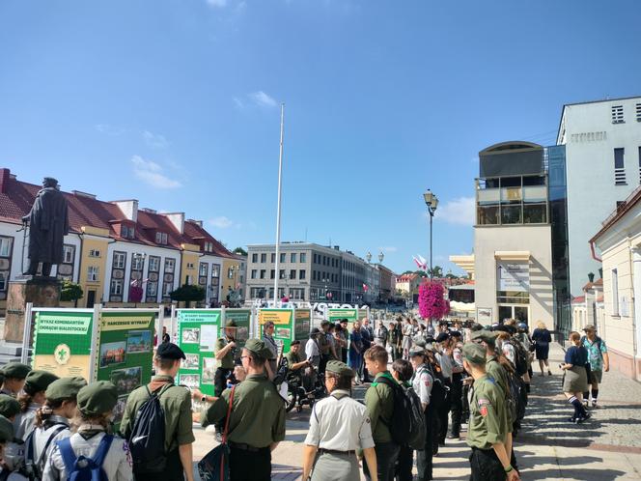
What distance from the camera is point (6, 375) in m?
3.67

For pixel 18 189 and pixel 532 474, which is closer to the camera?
pixel 532 474

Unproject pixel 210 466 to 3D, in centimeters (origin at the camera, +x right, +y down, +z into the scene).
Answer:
(-85, 176, 327)

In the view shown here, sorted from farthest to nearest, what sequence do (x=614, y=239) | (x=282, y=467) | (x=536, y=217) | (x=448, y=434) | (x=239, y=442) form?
1. (x=536, y=217)
2. (x=614, y=239)
3. (x=448, y=434)
4. (x=282, y=467)
5. (x=239, y=442)

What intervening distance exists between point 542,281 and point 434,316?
10.1 meters

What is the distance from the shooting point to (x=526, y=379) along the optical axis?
29.4 feet

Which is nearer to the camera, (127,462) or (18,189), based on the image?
(127,462)

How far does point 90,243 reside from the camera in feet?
149

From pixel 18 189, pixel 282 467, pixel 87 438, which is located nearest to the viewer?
pixel 87 438

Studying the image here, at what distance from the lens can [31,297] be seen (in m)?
10.4

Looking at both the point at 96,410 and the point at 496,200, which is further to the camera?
the point at 496,200

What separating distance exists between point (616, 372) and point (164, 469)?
16.8 metres

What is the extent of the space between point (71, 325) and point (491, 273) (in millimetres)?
29104

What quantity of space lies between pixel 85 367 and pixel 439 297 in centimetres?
2133

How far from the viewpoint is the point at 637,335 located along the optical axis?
1248 centimetres

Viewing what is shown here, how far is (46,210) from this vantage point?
11.2 metres

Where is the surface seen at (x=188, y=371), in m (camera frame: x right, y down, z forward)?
(-2.81, 2.79, 8.97)

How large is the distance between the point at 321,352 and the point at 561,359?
596 inches

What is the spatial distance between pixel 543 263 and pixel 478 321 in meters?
6.07

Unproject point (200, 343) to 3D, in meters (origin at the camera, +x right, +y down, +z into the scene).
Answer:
(-2.57, 2.20, 8.98)

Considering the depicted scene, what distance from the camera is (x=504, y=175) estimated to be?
31969 millimetres

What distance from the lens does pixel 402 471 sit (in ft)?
15.0

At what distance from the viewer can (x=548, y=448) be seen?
7.11 meters
